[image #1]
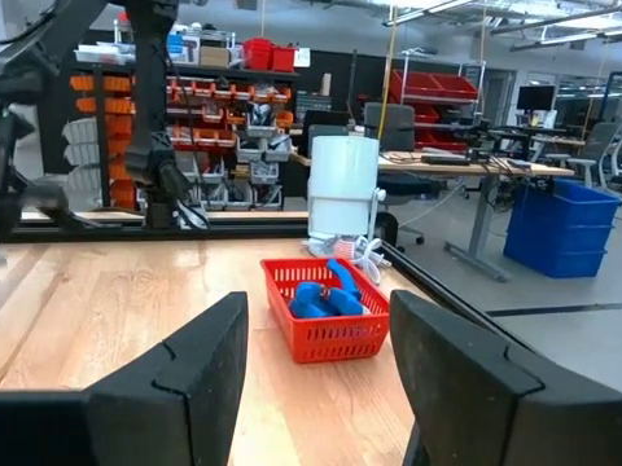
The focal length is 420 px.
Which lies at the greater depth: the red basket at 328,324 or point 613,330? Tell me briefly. Point 613,330.
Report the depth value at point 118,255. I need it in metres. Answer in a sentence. The camera is 0.63 meters from point 118,255.
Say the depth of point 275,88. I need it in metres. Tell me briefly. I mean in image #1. Somewhere near 2.13 meters.
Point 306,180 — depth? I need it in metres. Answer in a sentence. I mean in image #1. I'd estimate 2.49 meters.
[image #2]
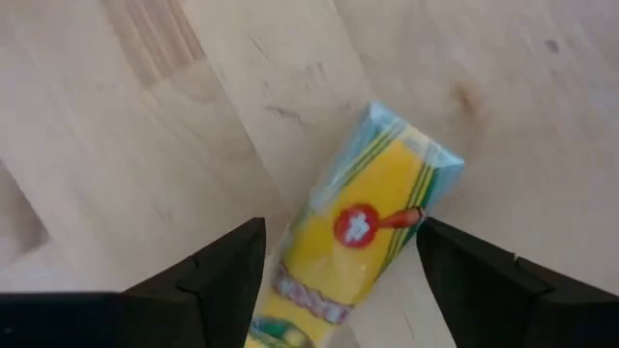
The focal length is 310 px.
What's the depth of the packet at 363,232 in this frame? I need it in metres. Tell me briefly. Somewhere near 0.09 meters.
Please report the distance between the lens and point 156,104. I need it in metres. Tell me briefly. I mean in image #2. 0.11 meters.
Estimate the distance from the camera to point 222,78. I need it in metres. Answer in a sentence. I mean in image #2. It's roughly 0.11 meters from the lens.
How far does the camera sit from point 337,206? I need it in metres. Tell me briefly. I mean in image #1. About 0.67 meters.
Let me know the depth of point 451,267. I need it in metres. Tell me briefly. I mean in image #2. 0.08 meters, roughly.
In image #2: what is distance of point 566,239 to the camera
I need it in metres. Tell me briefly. Looks like 0.11 meters.
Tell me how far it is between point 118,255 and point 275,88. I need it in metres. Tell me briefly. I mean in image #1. 1.69 meters or so.
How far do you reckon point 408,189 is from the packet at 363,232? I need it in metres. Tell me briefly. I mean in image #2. Straight line: 0.02 meters.
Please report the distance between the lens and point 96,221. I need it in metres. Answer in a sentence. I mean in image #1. Its depth is about 0.70 meters.
